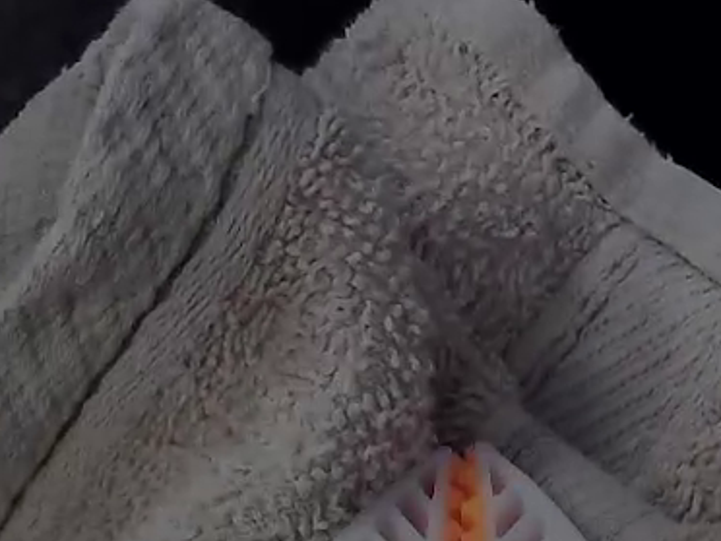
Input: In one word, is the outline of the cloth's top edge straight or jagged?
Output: Jagged
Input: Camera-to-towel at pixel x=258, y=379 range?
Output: 0.13 m
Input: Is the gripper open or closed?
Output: The gripper looks closed.
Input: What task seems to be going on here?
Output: The gripper seems to be handling or folding a towel.
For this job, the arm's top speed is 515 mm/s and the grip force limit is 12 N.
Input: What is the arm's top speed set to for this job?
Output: 515 mm/s
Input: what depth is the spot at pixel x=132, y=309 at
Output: 0.13 m
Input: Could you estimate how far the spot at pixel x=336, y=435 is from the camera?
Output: 0.12 m
